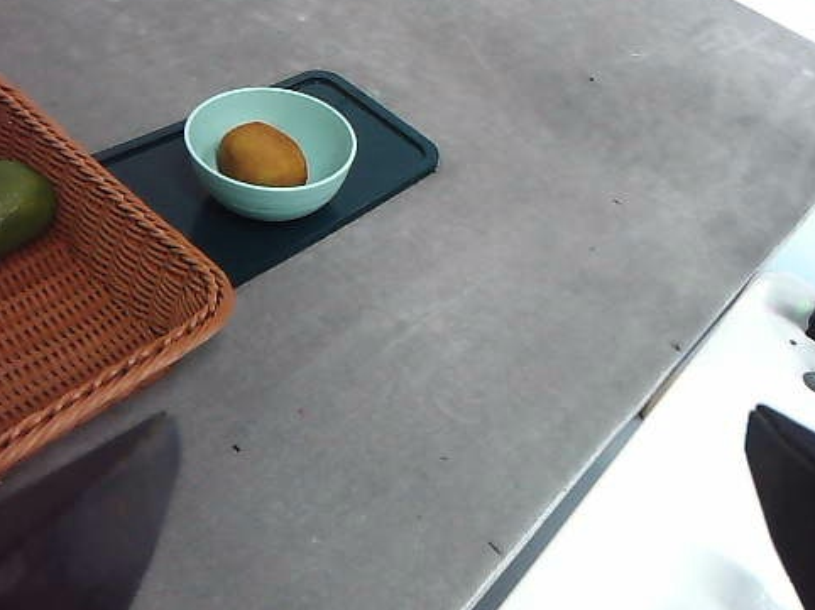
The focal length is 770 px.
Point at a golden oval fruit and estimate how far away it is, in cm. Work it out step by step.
Location: (262, 154)
Edges: (217, 154), (303, 154)
Span in the image = 303 - 217 = 86 px
Physical span ≈ 6.2 cm
Distance = focal length * physical span / span in the image = 770 * 6.2 / 86 = 55.5 cm
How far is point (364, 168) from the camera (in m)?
0.639
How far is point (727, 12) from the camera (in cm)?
101.2
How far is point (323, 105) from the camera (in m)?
0.600
